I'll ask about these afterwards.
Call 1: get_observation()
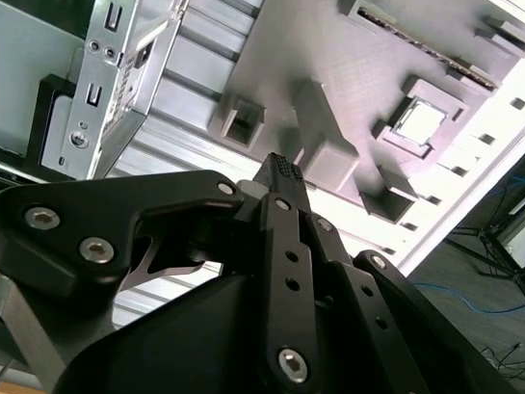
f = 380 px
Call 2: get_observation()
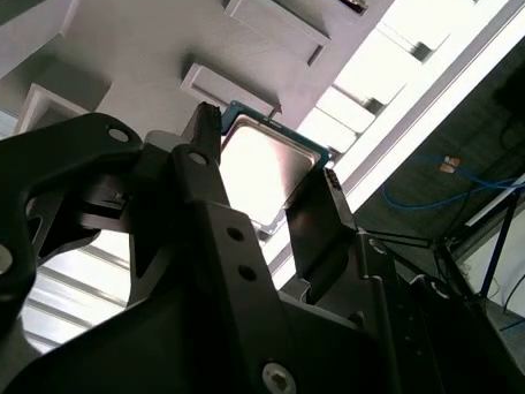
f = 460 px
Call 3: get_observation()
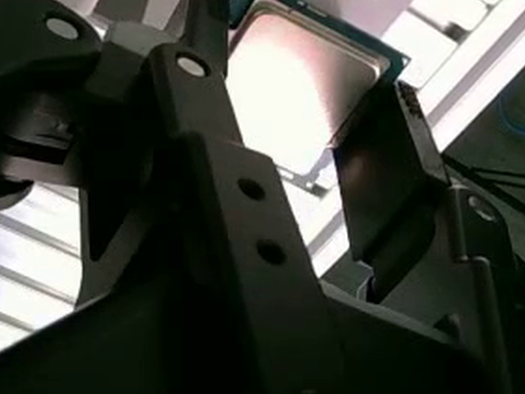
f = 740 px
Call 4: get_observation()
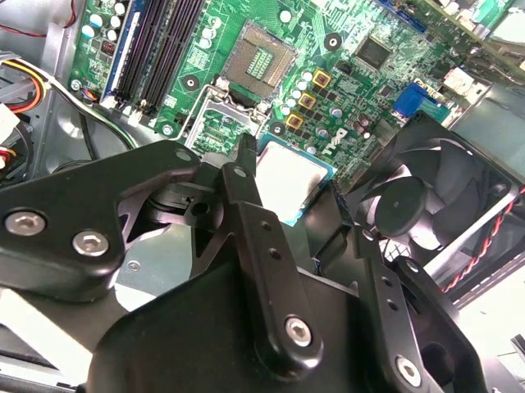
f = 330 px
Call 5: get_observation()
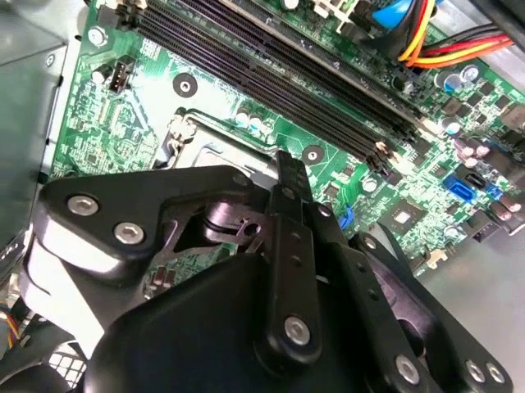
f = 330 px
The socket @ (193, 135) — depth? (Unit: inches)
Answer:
6.7
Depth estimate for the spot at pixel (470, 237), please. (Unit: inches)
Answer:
8.1
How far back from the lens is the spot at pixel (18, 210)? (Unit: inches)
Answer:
7.6
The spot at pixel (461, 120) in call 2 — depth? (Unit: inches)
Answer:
49.0
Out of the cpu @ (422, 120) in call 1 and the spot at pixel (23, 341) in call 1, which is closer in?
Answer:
spot at pixel (23, 341) in call 1
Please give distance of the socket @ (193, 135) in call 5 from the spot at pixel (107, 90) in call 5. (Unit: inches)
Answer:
1.8
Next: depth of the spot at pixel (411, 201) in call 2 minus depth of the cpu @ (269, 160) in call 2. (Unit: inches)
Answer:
49.0
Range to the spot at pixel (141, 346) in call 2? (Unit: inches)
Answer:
2.6
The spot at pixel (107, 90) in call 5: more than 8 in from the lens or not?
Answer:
Nope
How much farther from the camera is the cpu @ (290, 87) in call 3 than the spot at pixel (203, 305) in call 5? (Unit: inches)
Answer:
3.4
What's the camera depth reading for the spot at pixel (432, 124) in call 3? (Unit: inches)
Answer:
15.9
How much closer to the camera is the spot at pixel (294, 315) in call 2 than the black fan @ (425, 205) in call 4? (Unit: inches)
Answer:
3.2
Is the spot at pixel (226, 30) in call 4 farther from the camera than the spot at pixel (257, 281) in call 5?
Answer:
Yep
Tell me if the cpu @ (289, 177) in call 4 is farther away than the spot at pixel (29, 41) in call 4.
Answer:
Nope
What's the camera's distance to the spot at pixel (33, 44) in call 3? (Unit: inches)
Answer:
4.0
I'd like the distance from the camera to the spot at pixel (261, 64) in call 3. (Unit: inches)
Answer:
6.0
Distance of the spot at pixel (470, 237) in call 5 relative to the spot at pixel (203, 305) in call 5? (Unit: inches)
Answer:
7.9
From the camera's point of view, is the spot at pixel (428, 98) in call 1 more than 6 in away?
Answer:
Yep
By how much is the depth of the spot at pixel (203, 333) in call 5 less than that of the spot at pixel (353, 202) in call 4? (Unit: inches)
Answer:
6.5
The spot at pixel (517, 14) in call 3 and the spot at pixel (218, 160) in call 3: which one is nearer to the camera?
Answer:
spot at pixel (218, 160) in call 3
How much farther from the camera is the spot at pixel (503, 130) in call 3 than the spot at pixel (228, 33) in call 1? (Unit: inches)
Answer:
44.1
